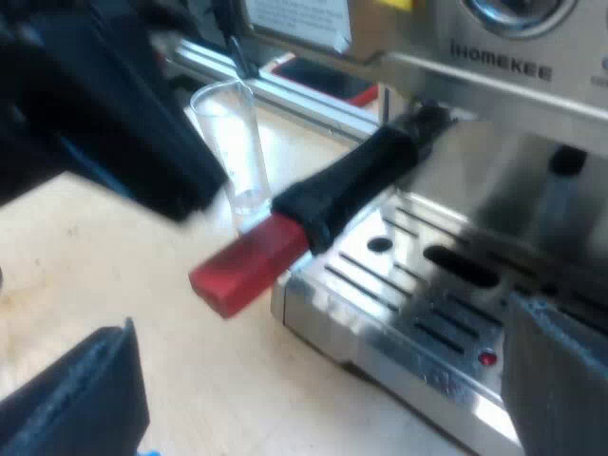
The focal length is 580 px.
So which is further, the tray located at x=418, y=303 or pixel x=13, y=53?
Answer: tray located at x=418, y=303
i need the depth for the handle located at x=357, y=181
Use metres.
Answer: 0.312
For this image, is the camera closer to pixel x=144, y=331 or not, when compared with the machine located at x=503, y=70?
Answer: nope
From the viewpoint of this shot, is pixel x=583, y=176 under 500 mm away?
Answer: yep
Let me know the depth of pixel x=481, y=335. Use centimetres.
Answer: 34.8
